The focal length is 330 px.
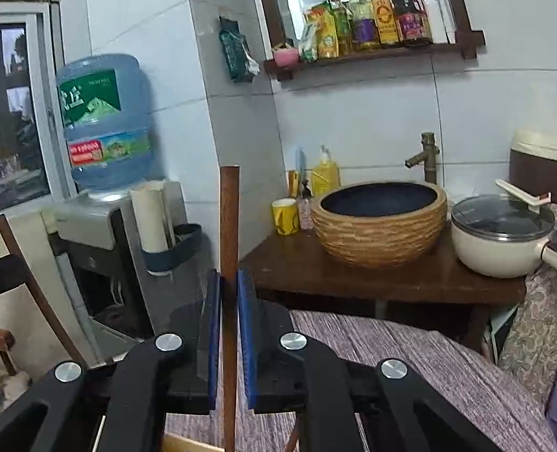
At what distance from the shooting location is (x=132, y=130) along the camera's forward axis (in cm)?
79.3

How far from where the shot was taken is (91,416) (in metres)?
0.060

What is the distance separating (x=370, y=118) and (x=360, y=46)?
0.804ft

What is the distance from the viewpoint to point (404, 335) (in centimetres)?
54.2

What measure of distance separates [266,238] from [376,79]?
64.5 cm

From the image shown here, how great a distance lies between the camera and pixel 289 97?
1118mm

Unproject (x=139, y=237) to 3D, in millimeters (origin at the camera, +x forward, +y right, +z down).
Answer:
(795, -358, 34)

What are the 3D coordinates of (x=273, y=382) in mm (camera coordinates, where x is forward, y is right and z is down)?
(73, 0, 38)

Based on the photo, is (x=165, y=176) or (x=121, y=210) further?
(x=165, y=176)

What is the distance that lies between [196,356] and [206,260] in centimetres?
95.8

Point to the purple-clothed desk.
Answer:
(412,362)

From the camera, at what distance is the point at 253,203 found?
103.4 cm

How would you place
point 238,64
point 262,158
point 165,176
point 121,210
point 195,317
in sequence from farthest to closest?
1. point 262,158
2. point 165,176
3. point 238,64
4. point 121,210
5. point 195,317

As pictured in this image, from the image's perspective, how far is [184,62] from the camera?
0.788 metres

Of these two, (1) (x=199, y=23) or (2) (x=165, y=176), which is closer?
(1) (x=199, y=23)

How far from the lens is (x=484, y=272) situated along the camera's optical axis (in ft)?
2.048

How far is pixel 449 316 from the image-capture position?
712 millimetres

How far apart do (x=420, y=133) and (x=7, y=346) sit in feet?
4.363
